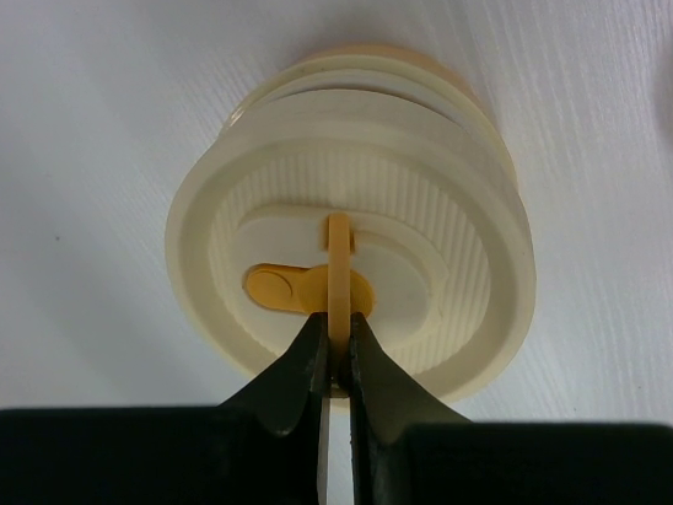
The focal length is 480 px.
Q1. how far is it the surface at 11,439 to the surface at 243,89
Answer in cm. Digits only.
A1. 18.8

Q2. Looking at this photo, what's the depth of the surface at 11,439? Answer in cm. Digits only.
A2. 3.3

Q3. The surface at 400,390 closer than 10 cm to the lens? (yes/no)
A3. Yes.

